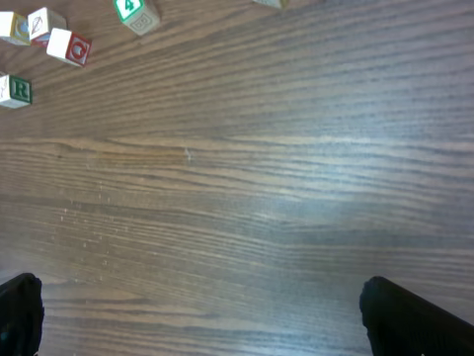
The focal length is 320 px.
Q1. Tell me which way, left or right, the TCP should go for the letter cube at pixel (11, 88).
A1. left

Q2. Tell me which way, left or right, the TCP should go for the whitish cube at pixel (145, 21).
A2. left

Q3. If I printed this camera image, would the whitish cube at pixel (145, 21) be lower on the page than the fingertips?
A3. no

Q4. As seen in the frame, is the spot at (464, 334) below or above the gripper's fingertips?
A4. below

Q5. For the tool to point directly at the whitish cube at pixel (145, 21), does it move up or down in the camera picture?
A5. up

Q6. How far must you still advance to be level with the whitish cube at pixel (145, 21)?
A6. 28.4 cm

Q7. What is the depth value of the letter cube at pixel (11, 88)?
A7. 37.7 cm

